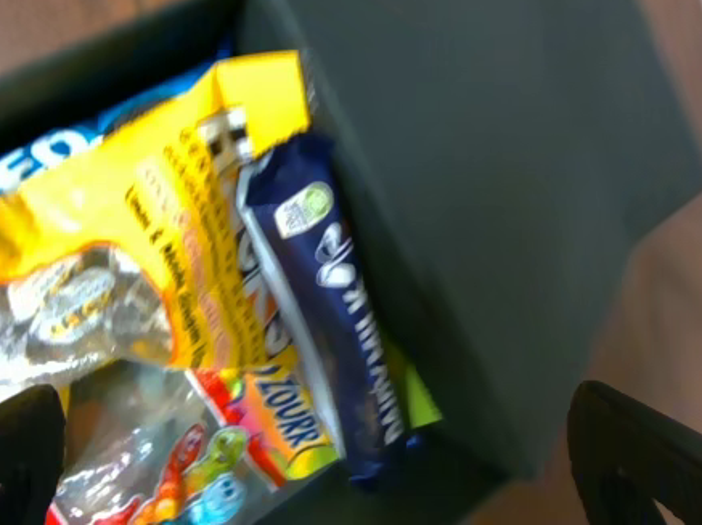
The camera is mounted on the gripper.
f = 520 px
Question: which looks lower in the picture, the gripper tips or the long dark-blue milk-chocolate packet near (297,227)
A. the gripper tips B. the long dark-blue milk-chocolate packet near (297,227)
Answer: A

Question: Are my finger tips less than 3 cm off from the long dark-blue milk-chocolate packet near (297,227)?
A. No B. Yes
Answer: A

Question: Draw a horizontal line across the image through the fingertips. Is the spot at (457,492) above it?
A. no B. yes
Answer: A

